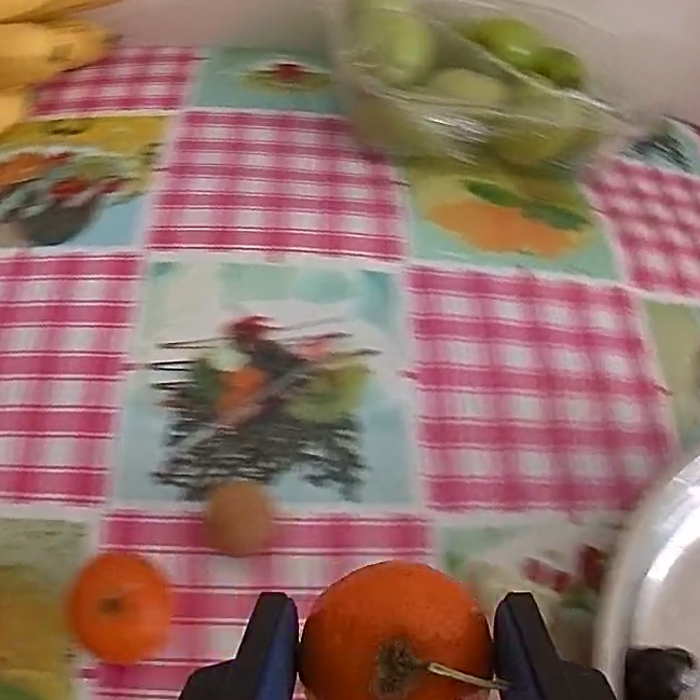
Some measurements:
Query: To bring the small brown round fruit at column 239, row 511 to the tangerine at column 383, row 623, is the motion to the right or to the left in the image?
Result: right
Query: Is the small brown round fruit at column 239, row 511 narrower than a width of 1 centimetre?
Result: No.
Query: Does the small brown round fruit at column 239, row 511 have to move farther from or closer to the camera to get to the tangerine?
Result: closer
